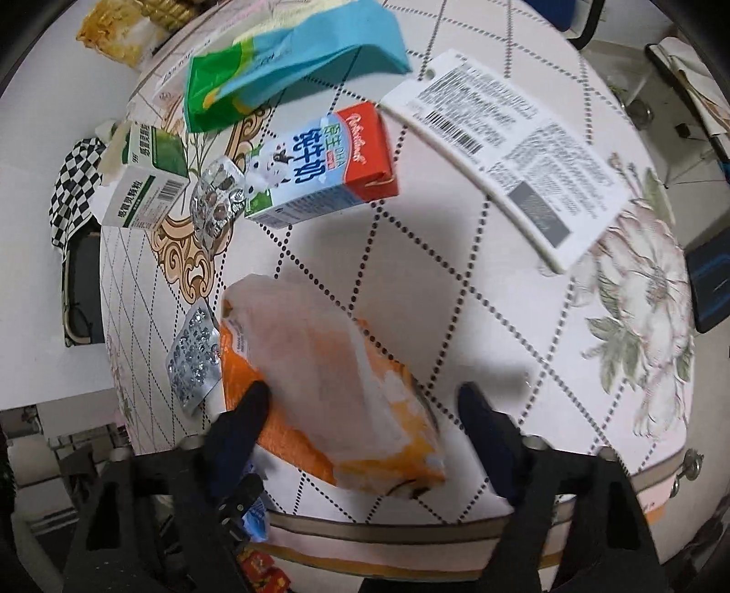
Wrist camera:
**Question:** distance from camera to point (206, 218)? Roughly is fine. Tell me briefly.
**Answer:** The distance between the lens and point (206, 218) is 20cm.

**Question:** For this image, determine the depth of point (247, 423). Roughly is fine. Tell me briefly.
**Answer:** Point (247, 423) appears at a camera distance of 9cm.

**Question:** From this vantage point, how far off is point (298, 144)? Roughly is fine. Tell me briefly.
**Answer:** Point (298, 144) sits 15cm from the camera.

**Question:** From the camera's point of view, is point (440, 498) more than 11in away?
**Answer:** No.

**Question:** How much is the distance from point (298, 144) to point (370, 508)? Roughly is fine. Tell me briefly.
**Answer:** The vector from point (298, 144) to point (370, 508) has a length of 26cm.

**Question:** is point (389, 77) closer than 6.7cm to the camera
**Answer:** No.

